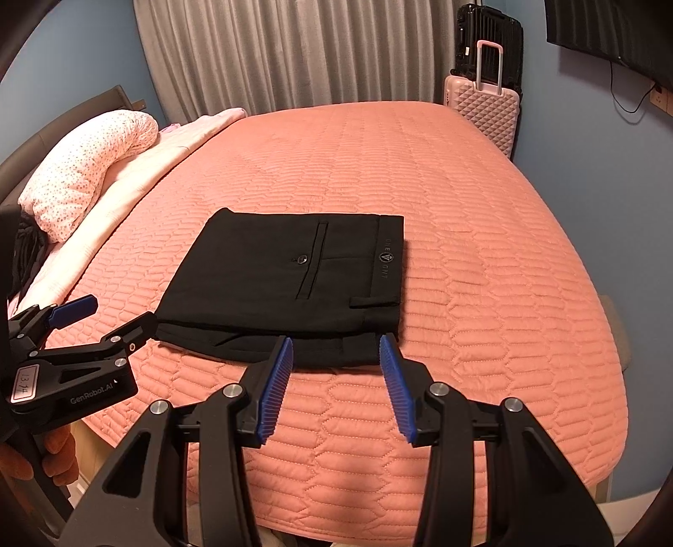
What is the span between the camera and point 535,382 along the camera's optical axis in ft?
0.639

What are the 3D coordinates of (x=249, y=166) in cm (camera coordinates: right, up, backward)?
(-22.3, 28.0, -59.7)

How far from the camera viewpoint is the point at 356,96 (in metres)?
1.338

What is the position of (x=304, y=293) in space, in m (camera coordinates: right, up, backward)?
(-0.033, -0.017, -0.267)

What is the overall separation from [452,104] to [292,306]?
1367mm

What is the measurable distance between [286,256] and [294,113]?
0.997 meters

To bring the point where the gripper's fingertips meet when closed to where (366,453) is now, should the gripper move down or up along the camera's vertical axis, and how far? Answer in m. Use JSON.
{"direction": "down", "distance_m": 0.112}

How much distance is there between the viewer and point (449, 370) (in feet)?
0.738

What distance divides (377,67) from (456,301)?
1.552 meters

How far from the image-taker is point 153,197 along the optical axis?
1.906ft

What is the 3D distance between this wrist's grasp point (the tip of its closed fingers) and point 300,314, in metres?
0.125

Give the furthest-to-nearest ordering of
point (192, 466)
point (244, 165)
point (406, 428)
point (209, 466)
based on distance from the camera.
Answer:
point (244, 165) → point (192, 466) → point (406, 428) → point (209, 466)

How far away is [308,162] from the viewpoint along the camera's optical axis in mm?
569

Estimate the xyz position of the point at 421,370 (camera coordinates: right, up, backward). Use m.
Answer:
(0.031, -0.035, -0.090)

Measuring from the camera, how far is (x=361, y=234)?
318 millimetres

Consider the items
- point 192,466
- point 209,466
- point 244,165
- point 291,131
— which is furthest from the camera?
point 291,131

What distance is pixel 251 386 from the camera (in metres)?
0.082

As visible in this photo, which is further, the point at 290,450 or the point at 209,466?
the point at 290,450

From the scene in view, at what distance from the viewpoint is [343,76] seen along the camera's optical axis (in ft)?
4.107

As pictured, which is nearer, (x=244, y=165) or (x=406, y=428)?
(x=406, y=428)

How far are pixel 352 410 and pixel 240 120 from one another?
134.9cm

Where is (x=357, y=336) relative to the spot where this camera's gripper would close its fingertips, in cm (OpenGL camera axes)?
(1.8, -1.9, -11.1)

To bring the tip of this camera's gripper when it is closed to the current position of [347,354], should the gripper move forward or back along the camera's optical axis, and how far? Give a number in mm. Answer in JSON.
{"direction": "forward", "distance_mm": 102}

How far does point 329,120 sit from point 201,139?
0.536 m

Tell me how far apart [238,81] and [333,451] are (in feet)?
6.346

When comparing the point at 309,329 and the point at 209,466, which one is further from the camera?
the point at 309,329

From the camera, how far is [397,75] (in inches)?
46.75
